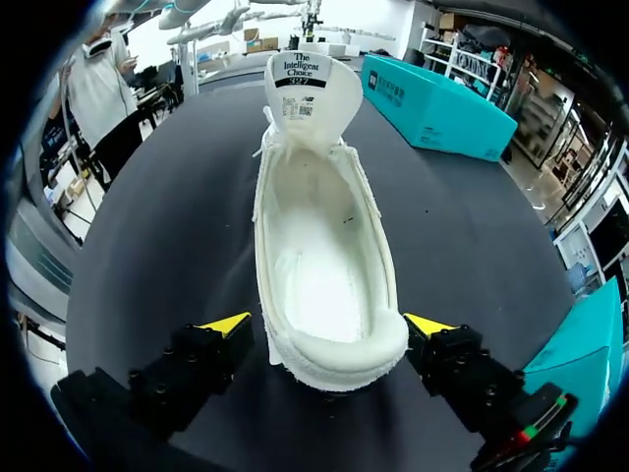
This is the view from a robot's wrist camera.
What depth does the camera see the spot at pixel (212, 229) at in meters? 0.211 m
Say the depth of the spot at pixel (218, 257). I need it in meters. 0.193 m
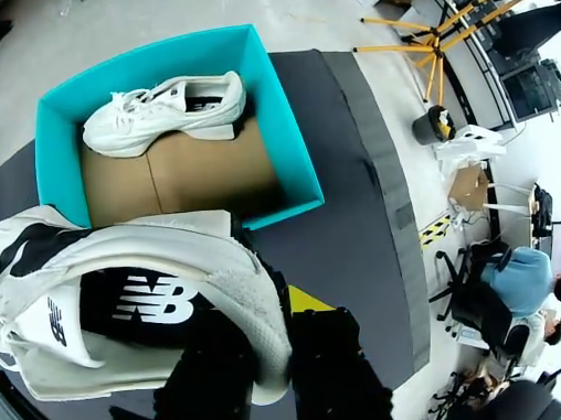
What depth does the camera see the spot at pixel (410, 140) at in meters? 1.480 m
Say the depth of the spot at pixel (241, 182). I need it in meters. 0.392 m
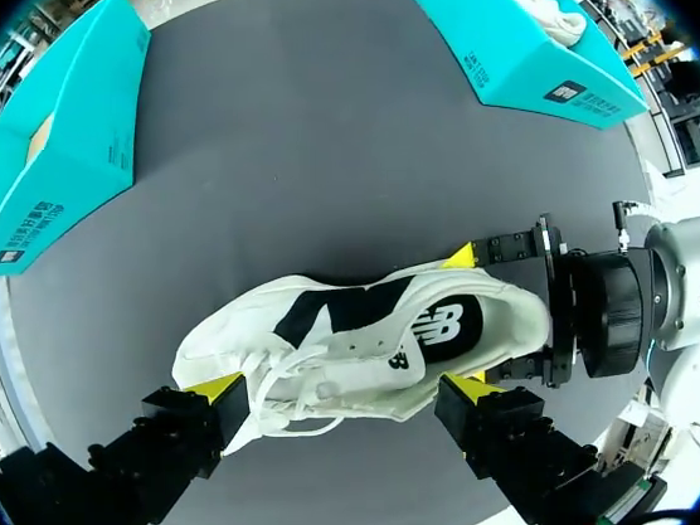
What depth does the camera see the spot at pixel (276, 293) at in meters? 0.204 m
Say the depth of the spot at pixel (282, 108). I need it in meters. 0.233 m
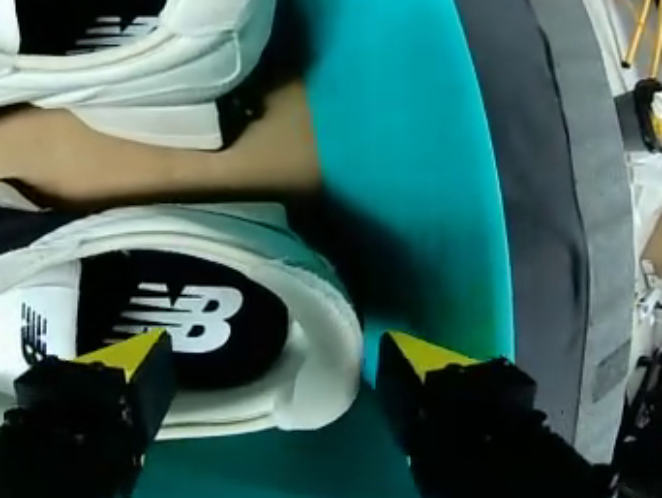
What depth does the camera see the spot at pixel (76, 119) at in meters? 0.179 m
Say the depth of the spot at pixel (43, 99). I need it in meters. 0.120 m
